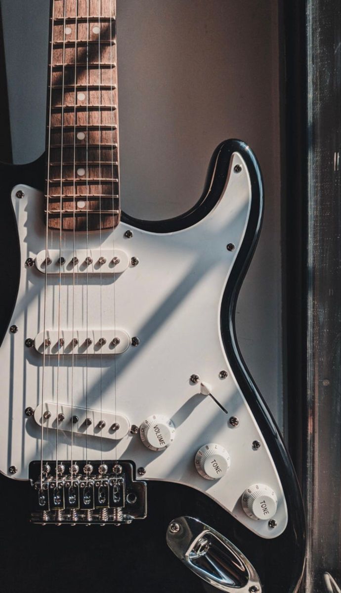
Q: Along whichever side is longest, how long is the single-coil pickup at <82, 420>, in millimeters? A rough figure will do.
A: 71mm
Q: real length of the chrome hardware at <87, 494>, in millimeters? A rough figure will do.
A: 83mm
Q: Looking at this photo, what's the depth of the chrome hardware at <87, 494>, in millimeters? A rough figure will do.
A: 511mm
